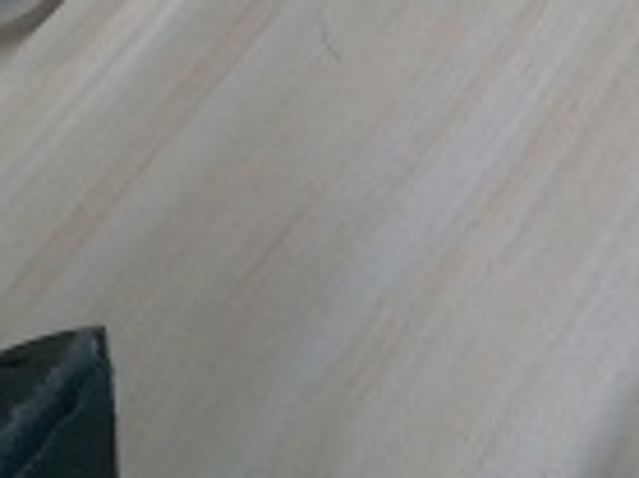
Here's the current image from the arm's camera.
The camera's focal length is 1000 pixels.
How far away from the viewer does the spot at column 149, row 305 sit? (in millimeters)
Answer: Roughly 149 mm
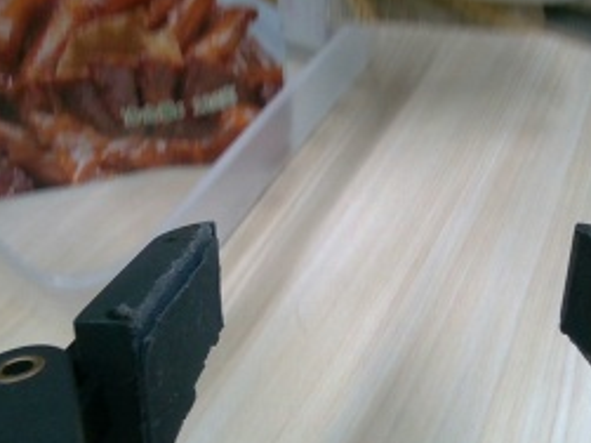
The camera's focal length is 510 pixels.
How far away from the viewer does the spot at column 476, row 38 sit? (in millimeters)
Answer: Roughly 304 mm
